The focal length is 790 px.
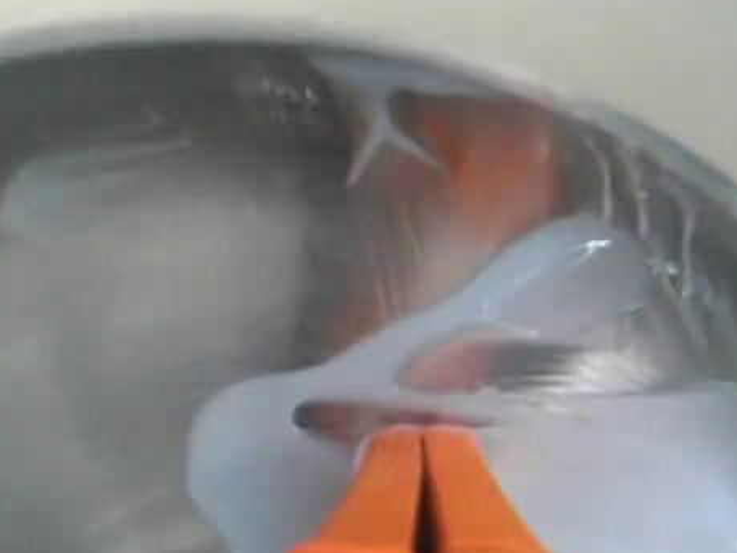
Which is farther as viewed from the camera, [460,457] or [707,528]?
[707,528]

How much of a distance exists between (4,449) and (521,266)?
8.7 cm

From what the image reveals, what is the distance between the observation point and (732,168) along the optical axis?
4.87 inches

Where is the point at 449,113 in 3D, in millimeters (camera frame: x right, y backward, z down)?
(12, -118, -24)

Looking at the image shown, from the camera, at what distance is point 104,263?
0.124 metres

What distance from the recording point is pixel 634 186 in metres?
0.122

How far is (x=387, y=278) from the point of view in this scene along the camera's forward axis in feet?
0.409

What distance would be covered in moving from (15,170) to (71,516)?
5.7cm

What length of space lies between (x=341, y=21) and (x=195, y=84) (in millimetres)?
23

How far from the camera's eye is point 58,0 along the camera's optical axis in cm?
11.9

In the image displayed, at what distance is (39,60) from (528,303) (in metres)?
0.080

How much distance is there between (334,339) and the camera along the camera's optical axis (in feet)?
0.416

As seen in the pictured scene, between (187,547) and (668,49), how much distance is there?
112 mm

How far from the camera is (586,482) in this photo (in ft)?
0.431

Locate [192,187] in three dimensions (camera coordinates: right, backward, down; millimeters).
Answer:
(-26, -122, -13)

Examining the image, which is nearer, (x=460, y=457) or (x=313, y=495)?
(x=460, y=457)

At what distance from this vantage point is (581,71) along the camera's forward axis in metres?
0.121

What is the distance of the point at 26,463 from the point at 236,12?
0.078m

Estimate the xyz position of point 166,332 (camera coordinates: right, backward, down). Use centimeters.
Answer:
(-3.1, -12.7, 0.9)

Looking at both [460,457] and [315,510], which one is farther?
[315,510]

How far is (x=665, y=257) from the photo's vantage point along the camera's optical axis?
0.408 ft
